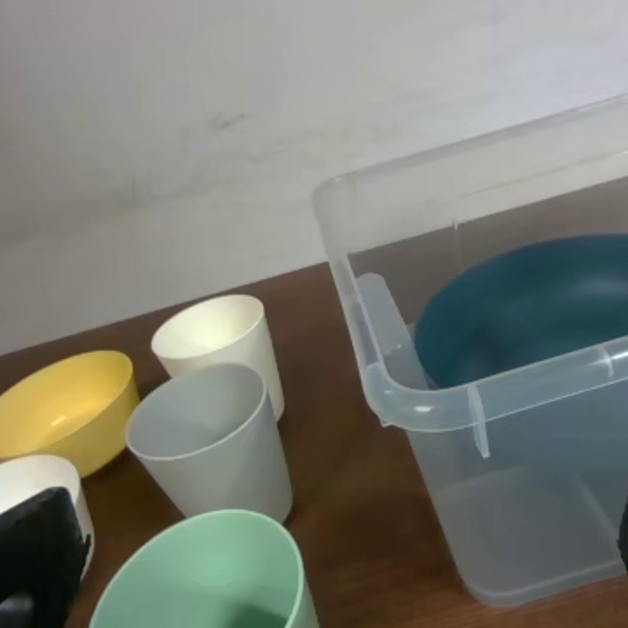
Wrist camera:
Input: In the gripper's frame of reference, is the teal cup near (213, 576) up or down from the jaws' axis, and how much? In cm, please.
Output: Down: 12.7 cm
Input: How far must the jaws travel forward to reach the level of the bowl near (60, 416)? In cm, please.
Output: 30.7 cm
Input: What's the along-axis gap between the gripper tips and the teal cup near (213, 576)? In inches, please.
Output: 3.6 in
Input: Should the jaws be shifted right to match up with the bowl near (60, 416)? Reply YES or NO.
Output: NO
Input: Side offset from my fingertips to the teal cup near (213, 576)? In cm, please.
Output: Left: 5.9 cm
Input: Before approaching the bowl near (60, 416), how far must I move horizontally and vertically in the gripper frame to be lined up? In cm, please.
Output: Left: 24.5 cm, then down: 20.5 cm
